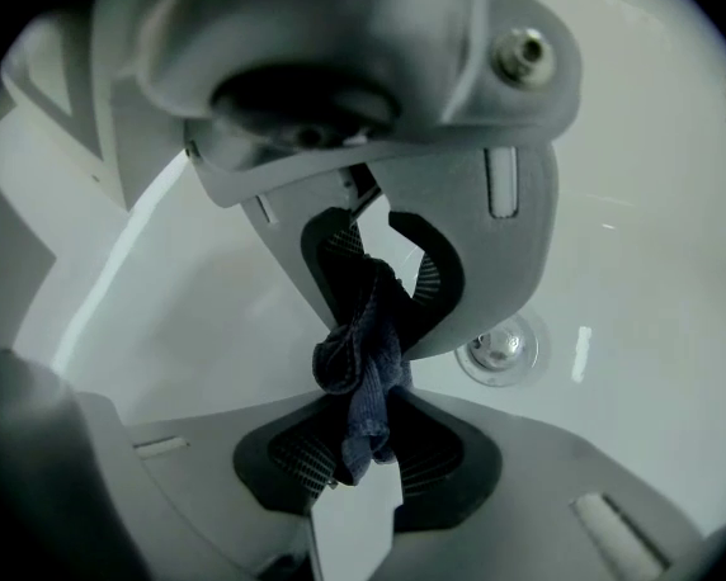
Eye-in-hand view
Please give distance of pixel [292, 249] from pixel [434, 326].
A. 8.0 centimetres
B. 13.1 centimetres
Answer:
A
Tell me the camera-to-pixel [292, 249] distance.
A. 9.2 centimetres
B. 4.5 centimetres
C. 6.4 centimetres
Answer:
A
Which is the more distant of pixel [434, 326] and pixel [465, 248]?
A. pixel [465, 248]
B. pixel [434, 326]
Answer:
B
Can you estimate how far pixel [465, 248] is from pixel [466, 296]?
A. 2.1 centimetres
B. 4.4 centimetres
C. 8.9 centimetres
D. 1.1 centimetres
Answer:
A
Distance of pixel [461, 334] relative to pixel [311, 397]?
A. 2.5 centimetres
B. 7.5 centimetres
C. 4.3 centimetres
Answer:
B
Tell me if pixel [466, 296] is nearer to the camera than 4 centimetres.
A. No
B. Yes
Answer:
A
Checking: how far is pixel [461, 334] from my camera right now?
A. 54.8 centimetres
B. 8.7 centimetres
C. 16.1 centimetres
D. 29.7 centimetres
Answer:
B
